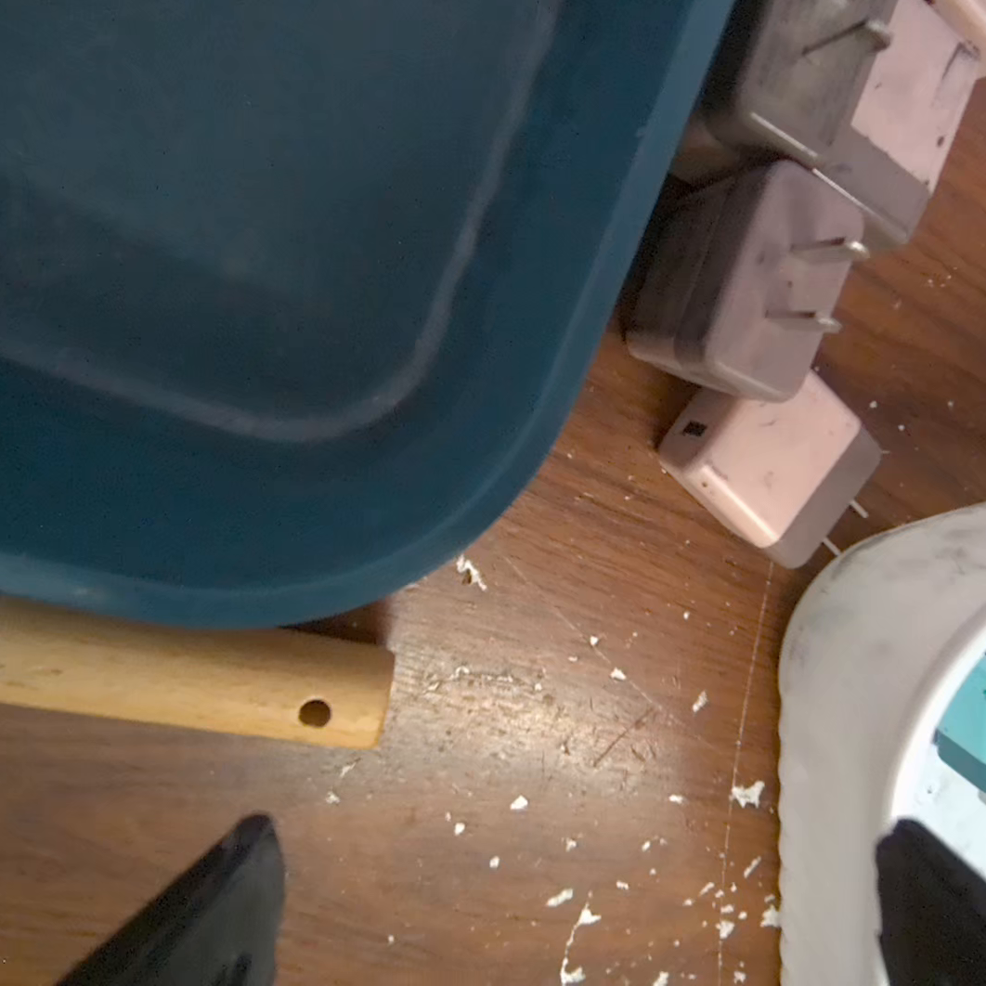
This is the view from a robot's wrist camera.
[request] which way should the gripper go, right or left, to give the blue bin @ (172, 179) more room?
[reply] Right
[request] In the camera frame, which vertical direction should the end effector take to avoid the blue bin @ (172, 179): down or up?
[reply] Down
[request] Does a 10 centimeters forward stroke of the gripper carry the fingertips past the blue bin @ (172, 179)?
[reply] Yes
